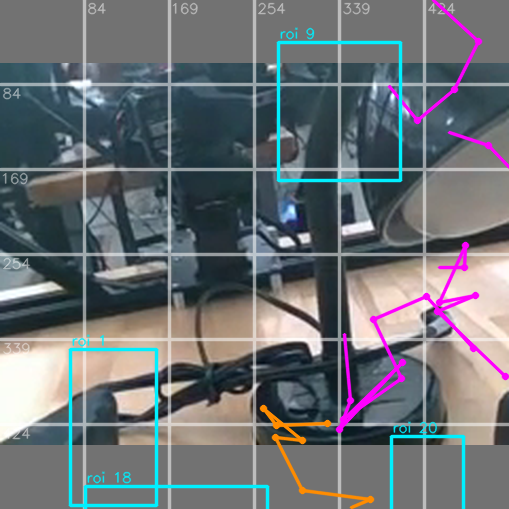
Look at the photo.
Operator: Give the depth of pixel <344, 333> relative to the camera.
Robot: around 18.2 inches
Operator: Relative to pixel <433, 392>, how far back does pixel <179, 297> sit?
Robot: around 12.8 inches
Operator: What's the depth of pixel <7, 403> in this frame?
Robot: around 22.9 inches
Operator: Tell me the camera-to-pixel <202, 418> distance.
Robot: around 19.5 inches
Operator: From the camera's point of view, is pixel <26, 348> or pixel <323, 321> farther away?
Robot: pixel <26, 348>
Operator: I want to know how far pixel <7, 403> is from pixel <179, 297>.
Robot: around 8.8 inches
